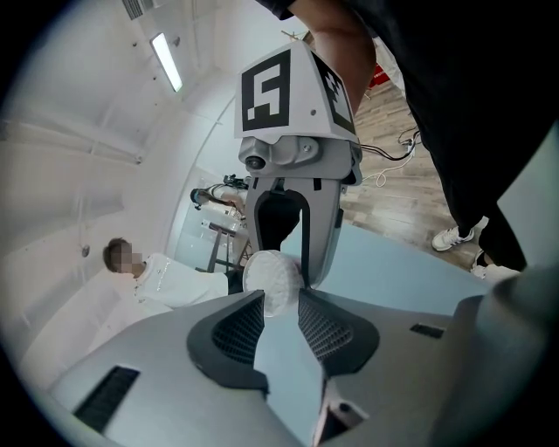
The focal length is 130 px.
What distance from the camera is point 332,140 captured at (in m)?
0.076

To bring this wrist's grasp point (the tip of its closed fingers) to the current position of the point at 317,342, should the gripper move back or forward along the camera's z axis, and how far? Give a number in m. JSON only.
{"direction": "back", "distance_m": 0.052}

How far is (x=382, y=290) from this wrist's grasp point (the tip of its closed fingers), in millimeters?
246

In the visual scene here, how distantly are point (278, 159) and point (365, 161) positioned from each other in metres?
1.578

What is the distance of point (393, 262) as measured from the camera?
0.217 m

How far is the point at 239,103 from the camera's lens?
7.8 centimetres

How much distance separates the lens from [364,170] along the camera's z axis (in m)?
1.178

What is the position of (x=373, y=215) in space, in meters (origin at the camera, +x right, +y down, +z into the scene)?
(0.804, -0.076, 0.988)

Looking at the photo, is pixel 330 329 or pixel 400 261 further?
pixel 400 261

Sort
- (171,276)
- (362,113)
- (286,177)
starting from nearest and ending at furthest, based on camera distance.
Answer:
(286,177) < (171,276) < (362,113)

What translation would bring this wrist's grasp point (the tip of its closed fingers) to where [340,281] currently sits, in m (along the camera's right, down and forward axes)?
(0.153, 0.099, 0.205)

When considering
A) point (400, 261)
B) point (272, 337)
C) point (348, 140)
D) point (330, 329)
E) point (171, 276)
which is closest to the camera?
point (330, 329)

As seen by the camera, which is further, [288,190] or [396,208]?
[396,208]

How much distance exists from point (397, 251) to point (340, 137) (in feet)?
0.919

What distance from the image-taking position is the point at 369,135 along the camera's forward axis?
47.38 inches

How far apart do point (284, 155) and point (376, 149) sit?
1582mm

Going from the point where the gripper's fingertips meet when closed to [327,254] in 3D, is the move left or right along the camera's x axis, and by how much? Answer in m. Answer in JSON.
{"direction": "right", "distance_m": 0.028}

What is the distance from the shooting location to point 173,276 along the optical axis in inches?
24.41

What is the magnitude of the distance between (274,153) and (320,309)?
10.4 cm

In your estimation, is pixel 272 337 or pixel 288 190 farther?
pixel 272 337

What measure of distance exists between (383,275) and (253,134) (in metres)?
0.327

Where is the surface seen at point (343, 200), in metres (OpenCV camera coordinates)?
(0.711, -0.262, 1.359)

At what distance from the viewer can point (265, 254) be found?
0.103 meters

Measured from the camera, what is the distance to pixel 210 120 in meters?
2.198

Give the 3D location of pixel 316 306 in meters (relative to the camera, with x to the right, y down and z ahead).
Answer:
(0.020, 0.044, 0.062)

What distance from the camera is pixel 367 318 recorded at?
0.042 m
